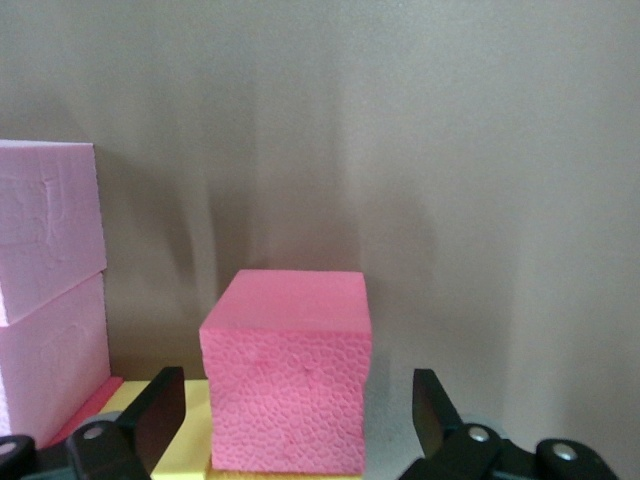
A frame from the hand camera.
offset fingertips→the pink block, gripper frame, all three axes Left 0.1 inches, up 0.9 inches, back 1.2 inches.
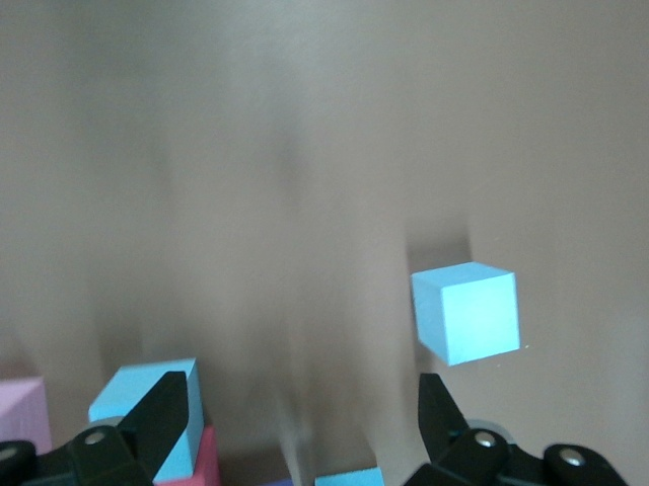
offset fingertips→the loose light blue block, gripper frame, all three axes Right 4.5 inches, up 0.1 inches, forward 5.0 inches.
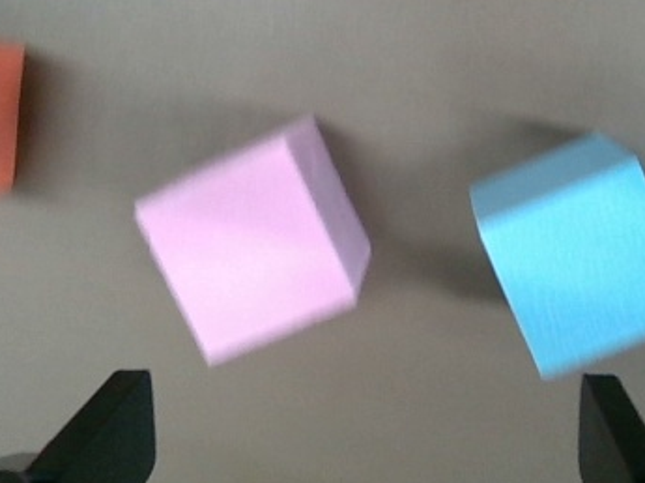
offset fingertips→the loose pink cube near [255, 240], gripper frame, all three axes Left 1.8 inches, up 0.8 inches, forward 3.6 inches.
